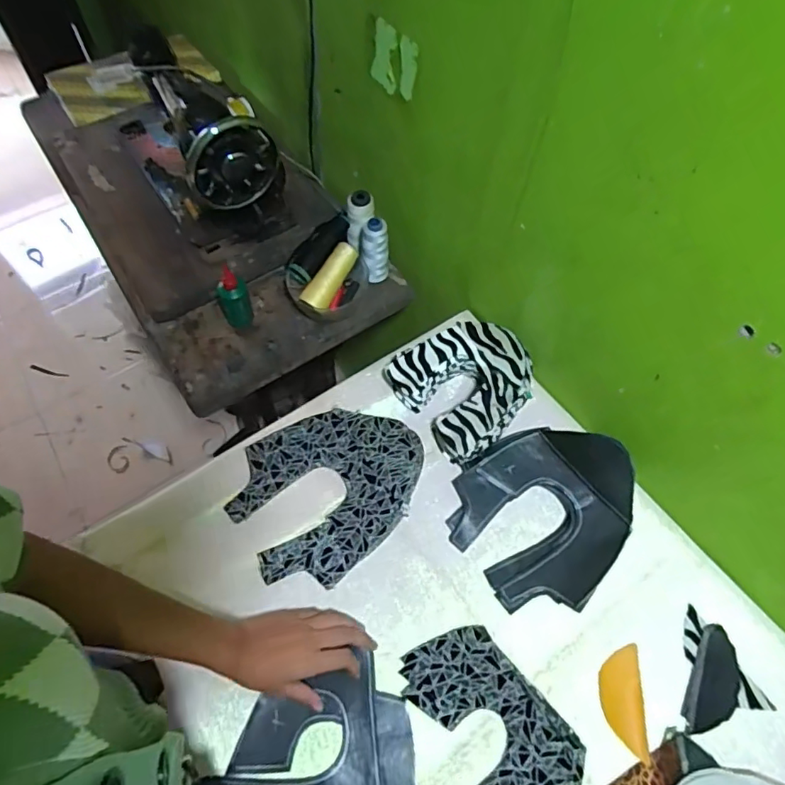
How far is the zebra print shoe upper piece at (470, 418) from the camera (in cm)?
74.1
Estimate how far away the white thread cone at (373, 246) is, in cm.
84.3
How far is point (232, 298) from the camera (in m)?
0.787
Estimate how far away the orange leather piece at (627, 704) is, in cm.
58.1
